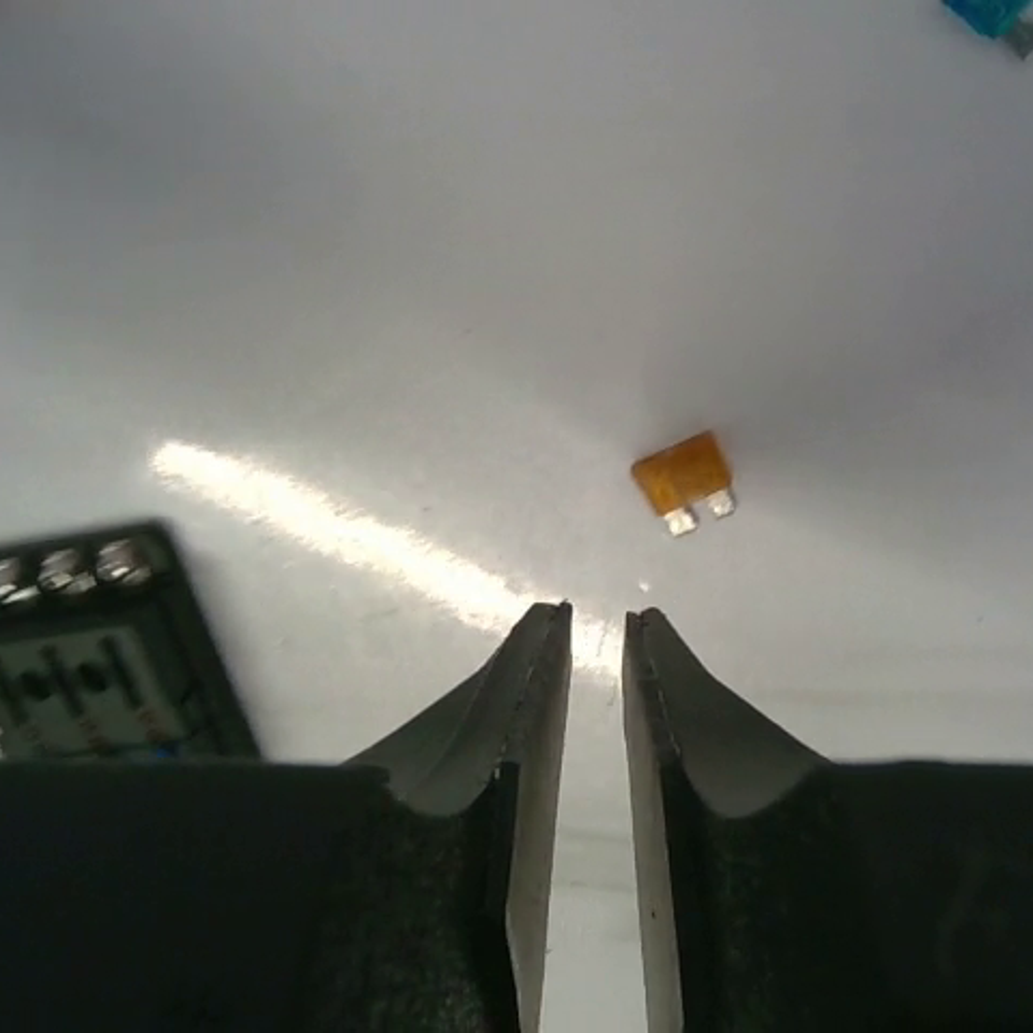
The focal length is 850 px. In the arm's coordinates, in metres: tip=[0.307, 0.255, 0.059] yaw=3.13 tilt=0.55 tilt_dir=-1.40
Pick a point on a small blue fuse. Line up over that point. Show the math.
Small blue fuse: at (1019, 37)
Going straight down, the gripper lands at: (604, 549)
Offset right in the picture ≈ 0.072 m
Offset up in the picture ≈ 0.097 m
Picture right, in the arm's axes = (cos(yaw), sin(yaw)) = (cos(3.13), sin(3.13)) = (-1.000, 0.012)
Picture up, in the arm's axes = (-sin(yaw), cos(yaw)) = (-0.012, -1.000)
Move = offset right · picture right + offset up · picture up = 0.072 · (-1.000, 0.012) + 0.097 · (-0.012, -1.000) = (-0.073, -0.096) m
New position = tip + move = (0.307, 0.255) + (-0.073, -0.096) = (0.234, 0.159) m
Length of the move = √((-0.073)² + (-0.096)²) = 0.121 m
Lined up before the move (within 0.02 m)? 0.121 ≥ 0.02, so no
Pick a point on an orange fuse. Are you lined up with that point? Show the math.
Orange fuse: at (687, 474)
Going straight down, the gripper lands at: (604, 549)
Offset right in the picture ≈ 0.018 m
Offset up in the picture ≈ 0.018 m
Picture right, in the arm's axes = (cos(yaw), sin(yaw)) = (cos(3.13), sin(3.13)) = (-1.000, 0.012)
Picture up, in the arm's axes = (-sin(yaw), cos(yaw)) = (-0.012, -1.000)
Move = offset right · picture right + offset up · picture up = 0.018 · (-1.000, 0.012) + 0.018 · (-0.012, -1.000) = (-0.018, -0.018) m
New position = tip + move = (0.307, 0.255) + (-0.018, -0.018) = (0.289, 0.237) m
Length of the move = √((-0.018)² + (-0.018)²) = 0.025 m
Lined up (within 0.02 m)? 0.025 ≥ 0.02, so no
